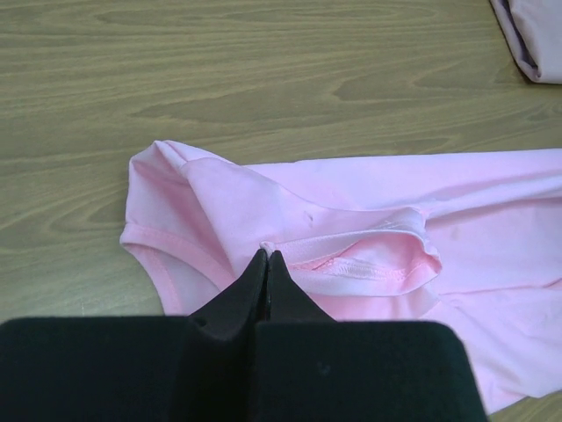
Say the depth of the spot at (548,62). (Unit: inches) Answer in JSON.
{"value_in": 17.0}
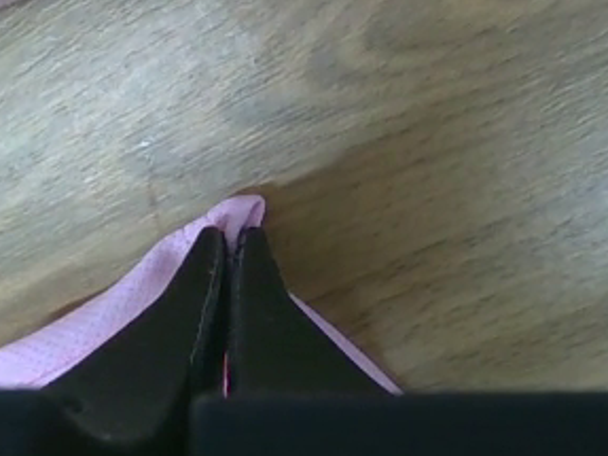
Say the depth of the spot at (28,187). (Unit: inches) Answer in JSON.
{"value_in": 6.2}
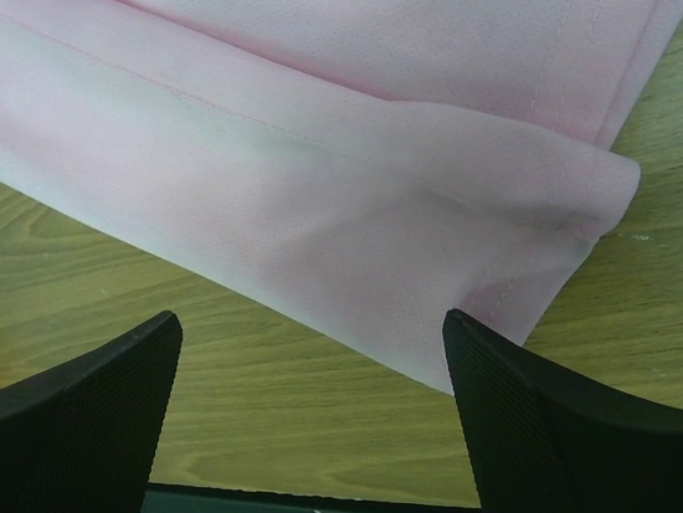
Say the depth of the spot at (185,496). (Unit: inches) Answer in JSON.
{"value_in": 12.7}
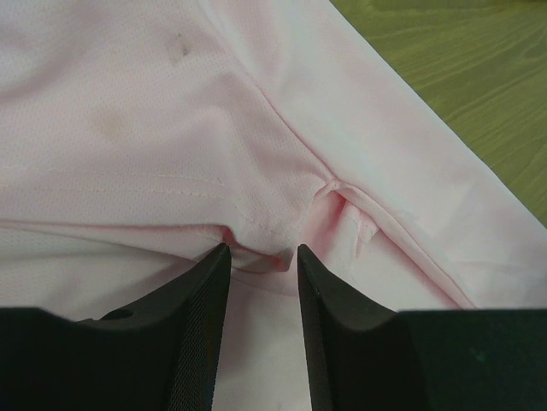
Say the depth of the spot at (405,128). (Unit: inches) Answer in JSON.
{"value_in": 8.3}
